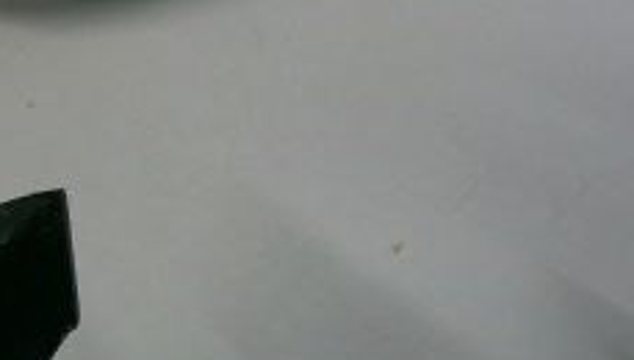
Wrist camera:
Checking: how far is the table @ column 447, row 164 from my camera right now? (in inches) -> roughly 5.5 inches
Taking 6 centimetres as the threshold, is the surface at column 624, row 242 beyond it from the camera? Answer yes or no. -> yes
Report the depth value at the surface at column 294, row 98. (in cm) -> roughly 16.0 centimetres
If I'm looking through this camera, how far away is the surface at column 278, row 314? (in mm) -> roughly 127 millimetres
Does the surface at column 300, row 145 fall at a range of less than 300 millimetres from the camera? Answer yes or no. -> yes
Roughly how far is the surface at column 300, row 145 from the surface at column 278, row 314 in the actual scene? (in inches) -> roughly 1.7 inches
